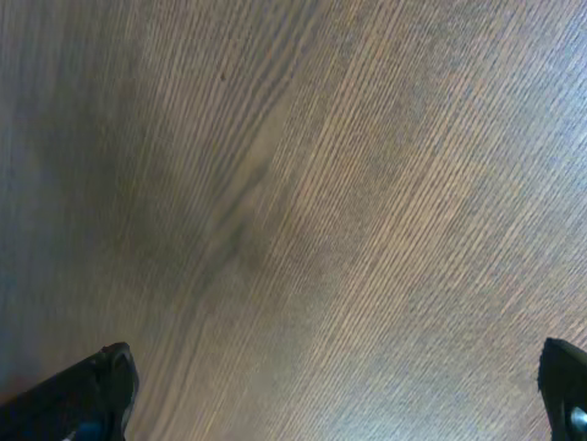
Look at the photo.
From the viewpoint, the spot at (x=263, y=376) is farther than the spot at (x=373, y=179) by approximately 2 inches.
From the viewpoint, the spot at (x=126, y=169) is farther than the spot at (x=514, y=110) by approximately 3 inches.
The spot at (x=325, y=321) is at a depth of 9 inches.
In this image, the depth of the spot at (x=481, y=387) is roughly 8 inches.
